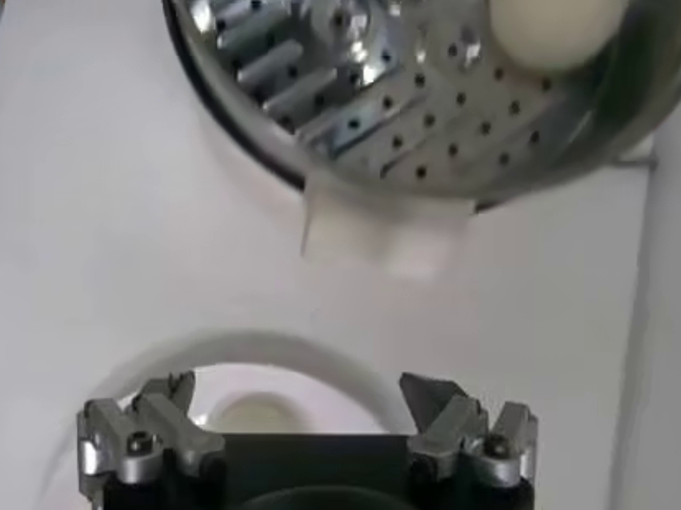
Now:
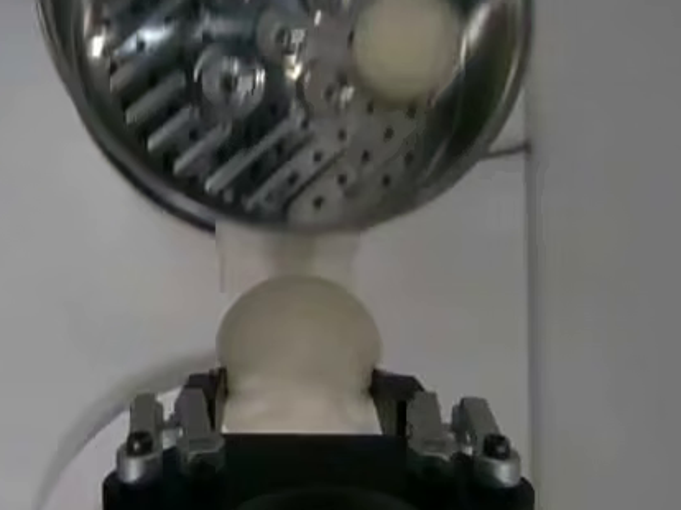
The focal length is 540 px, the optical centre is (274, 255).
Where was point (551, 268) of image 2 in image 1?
[662, 301]
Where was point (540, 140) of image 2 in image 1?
[667, 160]
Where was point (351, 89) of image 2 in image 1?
[478, 48]
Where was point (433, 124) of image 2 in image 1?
[571, 102]
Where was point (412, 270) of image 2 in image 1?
[498, 277]
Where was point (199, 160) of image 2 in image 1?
[294, 102]
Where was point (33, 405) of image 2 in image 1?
[65, 352]
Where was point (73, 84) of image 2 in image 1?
out of view
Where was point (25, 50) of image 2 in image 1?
out of view
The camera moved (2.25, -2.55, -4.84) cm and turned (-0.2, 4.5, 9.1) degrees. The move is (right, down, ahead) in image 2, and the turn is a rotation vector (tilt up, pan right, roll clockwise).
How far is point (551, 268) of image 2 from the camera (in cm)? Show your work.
Same point in image 1: (662, 301)
Lens distortion: small
Corrected for the turn = (662, 301) rotated by (0.2, -4.5, -9.1) degrees = (603, 241)
Shift in x = 603 - 551 = 52 px
Pixels from centre = 603 - 274 = 329 px
Depth = (focal length * move right - pixels from centre * move ahead) / shift = (540 * 2.25 - 329 * (-4.84)) / 52 = (1215 - (-1592.36)) / 52 = 2807.36 / 52 = 54.0 cm
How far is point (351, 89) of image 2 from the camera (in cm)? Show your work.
Same point in image 1: (478, 48)
Lens distortion: small
Corrected for the turn = (478, 48) rotated by (0.2, -4.5, -9.1) degrees = (397, 25)
Shift in y = 25 - 89 = -64 px
Pixels from centre = 25 - 255 = -230 px
Depth = (focal length * move down - pixels from centre * move ahead) / shift = (540 * (-2.55) - (-230) * (-4.84)) / (-64) = (-1377 - 1113.2) / (-64) = -2490.2 / (-64) = 38.9 cm
